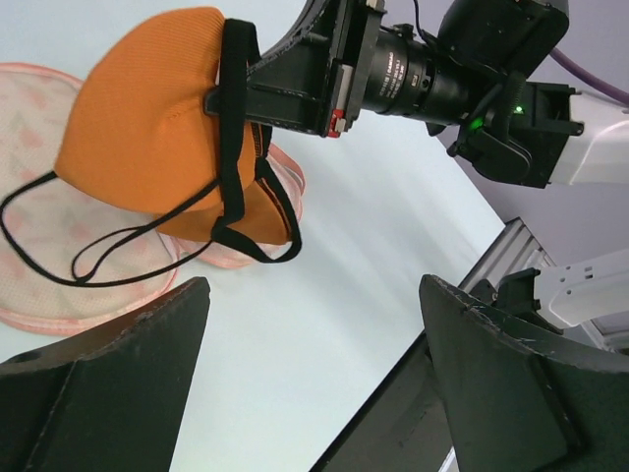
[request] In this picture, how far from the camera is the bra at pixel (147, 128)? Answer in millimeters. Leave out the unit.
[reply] 227
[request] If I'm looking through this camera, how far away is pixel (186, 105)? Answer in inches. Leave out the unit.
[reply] 9.7
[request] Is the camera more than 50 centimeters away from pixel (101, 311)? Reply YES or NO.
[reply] NO
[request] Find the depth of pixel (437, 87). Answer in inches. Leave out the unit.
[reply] 11.0
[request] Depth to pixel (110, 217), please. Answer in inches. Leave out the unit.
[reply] 16.1
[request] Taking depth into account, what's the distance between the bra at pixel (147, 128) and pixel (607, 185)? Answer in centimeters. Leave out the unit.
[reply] 74.1
